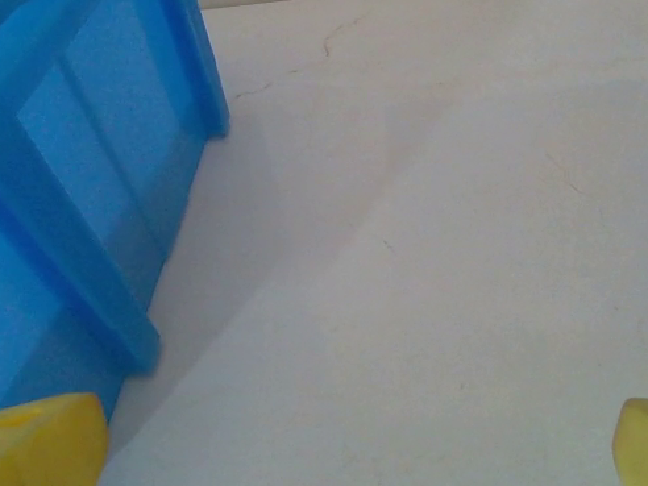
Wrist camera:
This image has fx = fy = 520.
[request] distance camera the spot at pixel (522, 387)
(A) 3.7 in (B) 6.7 in
[reply] (B) 6.7 in
[request] distance camera the spot at pixel (224, 439)
(A) 4.7 in (B) 6.8 in
[reply] (B) 6.8 in
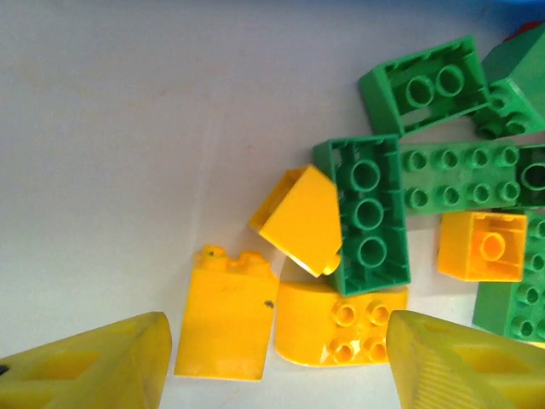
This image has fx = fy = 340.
[request] distance camera the spot at pixel (25, 365)
(A) 2.6 in (B) 4.1 in (C) 10.7 in (D) 6.7 in
[reply] (A) 2.6 in
[request] distance camera the spot at pixel (409, 270)
(A) 3.8 in (B) 5.5 in (C) 1.9 in (D) 2.7 in
[reply] (B) 5.5 in
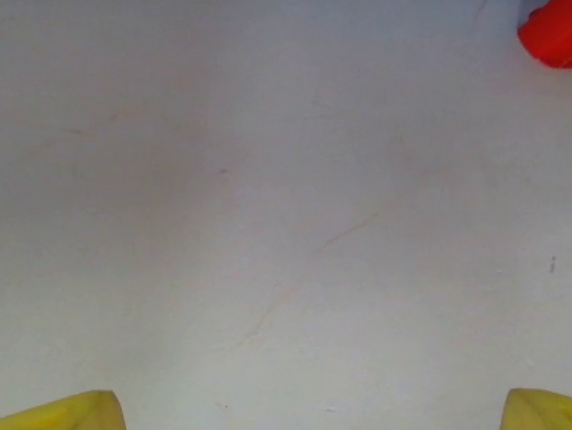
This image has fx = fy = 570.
[request] distance camera the spot at pixel (271, 417)
(A) 13.5 in (B) 25.2 in (C) 7.3 in (D) 46.9 in
[reply] (C) 7.3 in
[request] distance camera the spot at pixel (403, 185)
(A) 5.2 in (B) 3.1 in (C) 8.5 in
[reply] (C) 8.5 in
